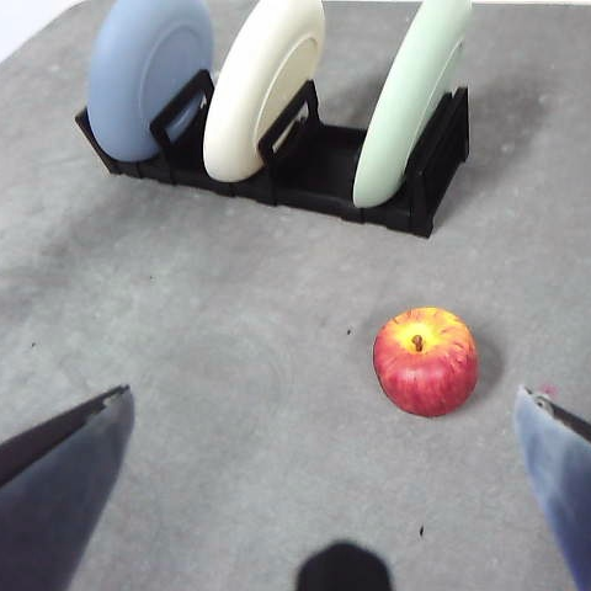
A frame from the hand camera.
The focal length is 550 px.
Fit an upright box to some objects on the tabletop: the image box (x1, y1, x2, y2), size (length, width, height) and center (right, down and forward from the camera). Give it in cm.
1. red apple: [373, 308, 478, 417]; [6.6, 6.1, 6.3]; [9.2, 5.3, 38.2] cm

